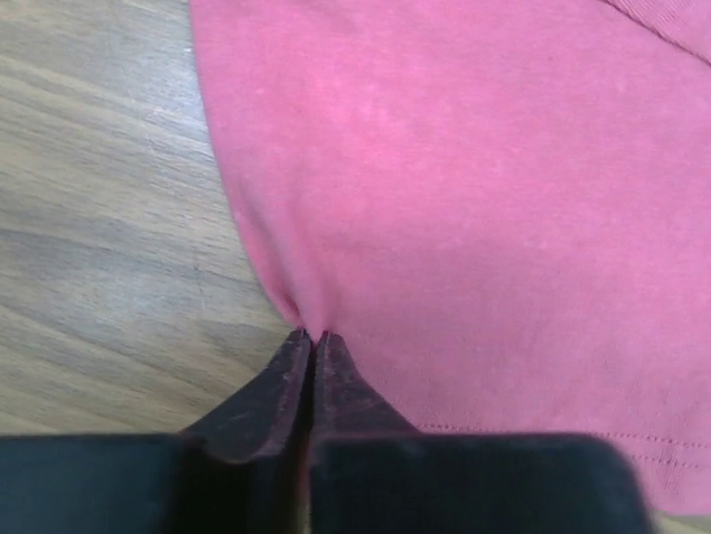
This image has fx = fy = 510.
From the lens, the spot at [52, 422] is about 15.0 centimetres away.
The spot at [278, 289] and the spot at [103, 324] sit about 5.4 centimetres from each other.
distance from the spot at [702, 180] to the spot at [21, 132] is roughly 19.6 centimetres
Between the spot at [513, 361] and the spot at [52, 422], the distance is 14.2 centimetres.
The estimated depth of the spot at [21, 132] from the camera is 14.1 centimetres.
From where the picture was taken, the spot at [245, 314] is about 14.9 centimetres away.
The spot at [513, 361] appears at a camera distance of 15.4 centimetres.
